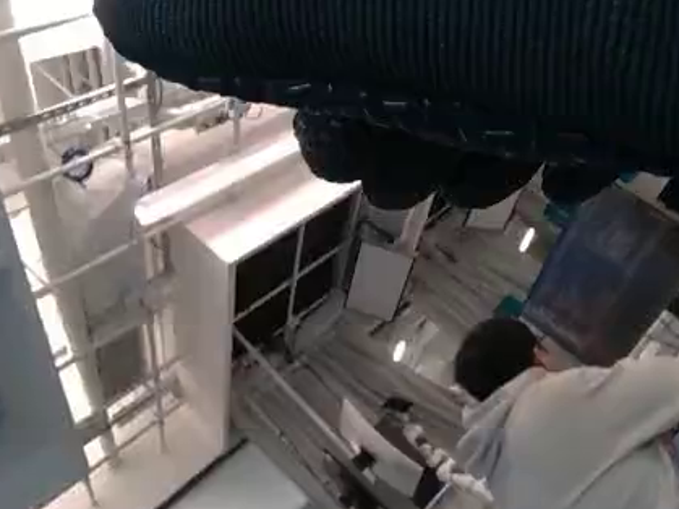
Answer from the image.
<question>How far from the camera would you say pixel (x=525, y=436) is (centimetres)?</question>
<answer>105.7 cm</answer>
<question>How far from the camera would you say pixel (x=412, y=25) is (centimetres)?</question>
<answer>6.3 cm</answer>
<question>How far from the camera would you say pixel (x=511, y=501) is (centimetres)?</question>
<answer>108.8 cm</answer>
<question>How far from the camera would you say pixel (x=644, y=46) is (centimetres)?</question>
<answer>5.4 cm</answer>
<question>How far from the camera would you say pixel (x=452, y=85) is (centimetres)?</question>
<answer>6.4 cm</answer>
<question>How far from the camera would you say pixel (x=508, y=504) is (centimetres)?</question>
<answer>109.3 cm</answer>
